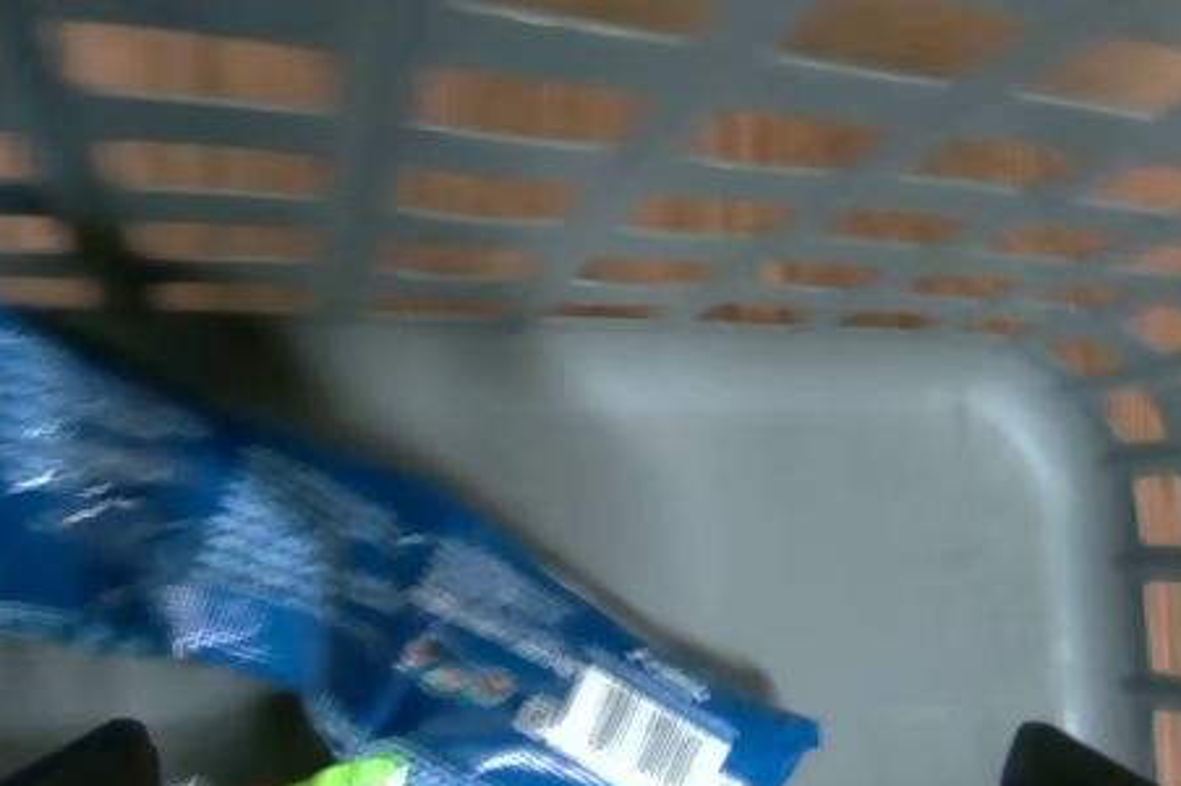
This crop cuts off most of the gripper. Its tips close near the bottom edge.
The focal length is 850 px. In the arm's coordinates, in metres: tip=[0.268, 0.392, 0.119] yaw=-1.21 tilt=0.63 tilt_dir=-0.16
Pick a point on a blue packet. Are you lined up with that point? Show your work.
Blue packet: at (150, 526)
Where the gripper would land if it went straight down: (440, 679)
Error right in the picture ≈ -0.051 m
Error up in the picture ≈ 0.028 m
Picture right, in the arm's axes = (cos(yaw), sin(yaw)) = (cos(-1.21), sin(-1.21)) = (0.353, -0.936)
Picture up, in the arm's axes = (-sin(yaw), cos(yaw)) = (0.936, 0.353)
Move = error right · picture right + error up · picture up = -0.051 · (0.353, -0.936) + 0.028 · (0.936, 0.353) = (0.008, 0.058) m
Target = tip + move = (0.268, 0.392) + (0.008, 0.058) = (0.276, 0.450) m
Distance to move = √(0.008² + 0.058²) = 0.059 m
Lined up (within 0.02 m)? 0.059 ≥ 0.02, so no
